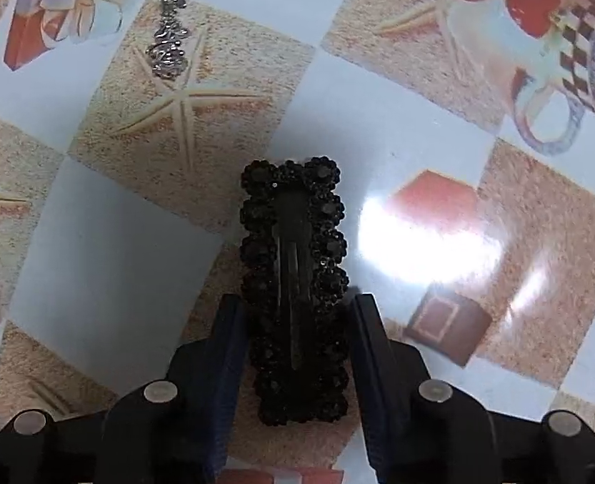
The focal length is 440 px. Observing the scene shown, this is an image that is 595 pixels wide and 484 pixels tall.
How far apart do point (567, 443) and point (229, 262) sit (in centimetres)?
10.4

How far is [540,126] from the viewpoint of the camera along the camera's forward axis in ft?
0.417

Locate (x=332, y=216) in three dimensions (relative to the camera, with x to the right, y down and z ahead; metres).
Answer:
(0.010, -0.007, 0.121)

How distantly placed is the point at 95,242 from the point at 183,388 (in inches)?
2.84

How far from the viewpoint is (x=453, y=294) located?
131 millimetres

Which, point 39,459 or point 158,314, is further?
point 158,314

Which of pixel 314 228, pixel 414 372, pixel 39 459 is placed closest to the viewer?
pixel 39 459

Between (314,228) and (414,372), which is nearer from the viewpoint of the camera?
(414,372)

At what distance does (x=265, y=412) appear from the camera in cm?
12.7

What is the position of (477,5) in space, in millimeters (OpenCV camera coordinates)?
(63, -80, 126)

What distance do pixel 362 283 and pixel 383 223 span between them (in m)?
0.019

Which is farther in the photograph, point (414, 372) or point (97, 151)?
point (97, 151)

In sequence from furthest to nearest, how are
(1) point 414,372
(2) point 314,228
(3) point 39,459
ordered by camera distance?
(2) point 314,228, (1) point 414,372, (3) point 39,459

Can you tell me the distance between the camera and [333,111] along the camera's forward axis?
0.130 m

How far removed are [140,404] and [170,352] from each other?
0.194 feet

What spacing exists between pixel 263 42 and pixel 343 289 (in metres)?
0.081

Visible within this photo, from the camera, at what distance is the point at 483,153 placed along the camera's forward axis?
12.9cm

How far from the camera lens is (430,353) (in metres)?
0.132

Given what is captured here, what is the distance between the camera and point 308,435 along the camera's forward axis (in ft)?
0.443

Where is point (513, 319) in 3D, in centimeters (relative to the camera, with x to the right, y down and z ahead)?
(7.1, 2.7, 13.1)

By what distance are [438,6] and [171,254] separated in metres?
0.120

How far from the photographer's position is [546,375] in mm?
131

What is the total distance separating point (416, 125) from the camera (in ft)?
0.423
